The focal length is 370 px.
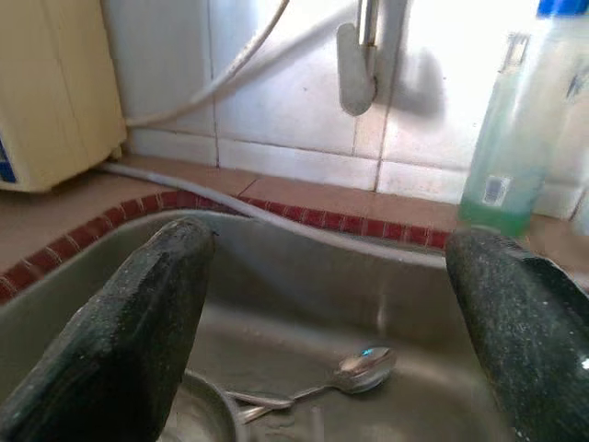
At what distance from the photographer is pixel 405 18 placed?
0.330 metres

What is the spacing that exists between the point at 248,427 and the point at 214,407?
3.6cm

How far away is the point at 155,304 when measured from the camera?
0.065 m

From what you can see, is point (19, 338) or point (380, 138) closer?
point (19, 338)

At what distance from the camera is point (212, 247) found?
0.094 meters

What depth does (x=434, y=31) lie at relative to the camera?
0.330 m

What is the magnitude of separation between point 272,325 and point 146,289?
35.9 centimetres

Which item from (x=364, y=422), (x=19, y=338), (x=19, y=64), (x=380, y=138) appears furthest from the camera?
(x=380, y=138)

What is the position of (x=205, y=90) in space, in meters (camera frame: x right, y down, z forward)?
(-0.098, -0.138, 0.404)

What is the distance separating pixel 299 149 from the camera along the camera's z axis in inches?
16.33

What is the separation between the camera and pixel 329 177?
419mm

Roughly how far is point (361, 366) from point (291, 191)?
201mm

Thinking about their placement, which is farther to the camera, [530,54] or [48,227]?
[48,227]

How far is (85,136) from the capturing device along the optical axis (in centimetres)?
37.0

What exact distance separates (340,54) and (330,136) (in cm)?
12.0

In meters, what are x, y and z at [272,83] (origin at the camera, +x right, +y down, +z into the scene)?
(-0.022, -0.141, 0.389)

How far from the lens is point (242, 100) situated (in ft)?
1.336

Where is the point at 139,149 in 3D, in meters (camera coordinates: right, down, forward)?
(-0.201, -0.085, 0.472)

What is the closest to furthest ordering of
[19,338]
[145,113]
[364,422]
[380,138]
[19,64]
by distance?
1. [19,338]
2. [19,64]
3. [364,422]
4. [380,138]
5. [145,113]

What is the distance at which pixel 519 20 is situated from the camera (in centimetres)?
31.1

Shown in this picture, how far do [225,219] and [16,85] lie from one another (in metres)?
0.207

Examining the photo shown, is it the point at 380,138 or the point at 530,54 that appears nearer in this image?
the point at 530,54

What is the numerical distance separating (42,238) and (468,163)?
0.408m
